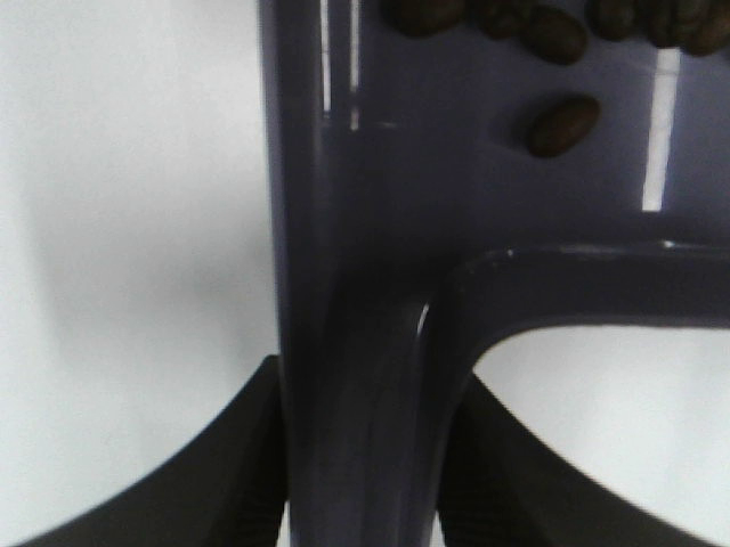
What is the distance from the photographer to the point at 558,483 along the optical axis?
74 mm

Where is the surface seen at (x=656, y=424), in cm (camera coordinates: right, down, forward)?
(7.6, 4.6, 14.8)

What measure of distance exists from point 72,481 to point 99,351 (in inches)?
1.71

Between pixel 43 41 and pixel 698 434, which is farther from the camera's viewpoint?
pixel 698 434

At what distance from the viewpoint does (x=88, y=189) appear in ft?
0.400

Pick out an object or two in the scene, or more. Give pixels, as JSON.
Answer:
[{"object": "dustpan", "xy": [456, 184]}]

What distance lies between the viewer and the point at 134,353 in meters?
0.138

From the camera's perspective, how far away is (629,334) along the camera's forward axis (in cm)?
13.8

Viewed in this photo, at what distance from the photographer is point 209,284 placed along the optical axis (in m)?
0.131

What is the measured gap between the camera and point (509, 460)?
0.260 feet

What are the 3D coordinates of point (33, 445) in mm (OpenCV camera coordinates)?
(-86, 51, 148)

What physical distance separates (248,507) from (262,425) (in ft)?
0.046

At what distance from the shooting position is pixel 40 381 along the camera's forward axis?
141mm

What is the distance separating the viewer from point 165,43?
11.1 centimetres

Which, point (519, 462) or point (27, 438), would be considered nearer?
point (519, 462)

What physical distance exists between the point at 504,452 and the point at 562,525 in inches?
0.72

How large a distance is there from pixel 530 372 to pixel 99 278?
0.105 m

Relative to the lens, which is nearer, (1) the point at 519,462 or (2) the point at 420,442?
(1) the point at 519,462
